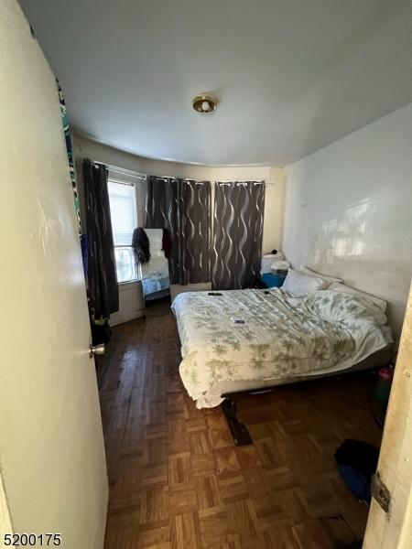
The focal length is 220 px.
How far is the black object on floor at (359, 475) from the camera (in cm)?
130.5
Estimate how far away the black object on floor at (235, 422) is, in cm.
162.6
